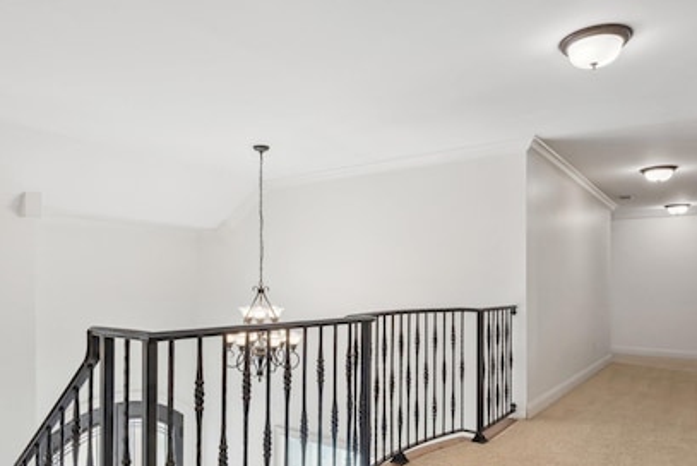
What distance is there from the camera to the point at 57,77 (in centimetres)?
323

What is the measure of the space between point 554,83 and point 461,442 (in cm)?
239

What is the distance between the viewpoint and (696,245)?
7970mm

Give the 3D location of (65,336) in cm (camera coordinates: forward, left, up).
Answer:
(539, 291, -108)

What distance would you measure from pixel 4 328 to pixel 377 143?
377cm

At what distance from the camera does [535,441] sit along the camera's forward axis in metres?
3.64

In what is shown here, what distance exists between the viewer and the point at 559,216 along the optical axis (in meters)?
5.31

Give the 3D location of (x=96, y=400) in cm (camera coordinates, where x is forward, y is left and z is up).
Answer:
(578, 282, -187)

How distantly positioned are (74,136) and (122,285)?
219 cm

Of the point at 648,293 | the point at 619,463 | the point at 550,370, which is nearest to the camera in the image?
the point at 619,463

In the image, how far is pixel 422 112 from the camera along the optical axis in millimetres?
3877

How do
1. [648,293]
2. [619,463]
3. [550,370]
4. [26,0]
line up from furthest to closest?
[648,293] → [550,370] → [619,463] → [26,0]

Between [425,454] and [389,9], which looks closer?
[389,9]

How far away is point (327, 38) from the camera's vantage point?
9.08 ft

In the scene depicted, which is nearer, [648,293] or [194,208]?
[194,208]

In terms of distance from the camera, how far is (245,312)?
15.3 ft

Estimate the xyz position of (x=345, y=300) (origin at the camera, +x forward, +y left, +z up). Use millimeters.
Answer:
(5542, 39, -719)

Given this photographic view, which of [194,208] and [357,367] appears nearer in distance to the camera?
[357,367]

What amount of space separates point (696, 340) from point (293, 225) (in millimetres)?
6209

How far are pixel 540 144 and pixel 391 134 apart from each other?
1.30 metres

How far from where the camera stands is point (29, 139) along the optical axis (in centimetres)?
443

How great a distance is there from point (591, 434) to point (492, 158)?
2344 millimetres

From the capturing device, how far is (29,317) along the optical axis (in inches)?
197
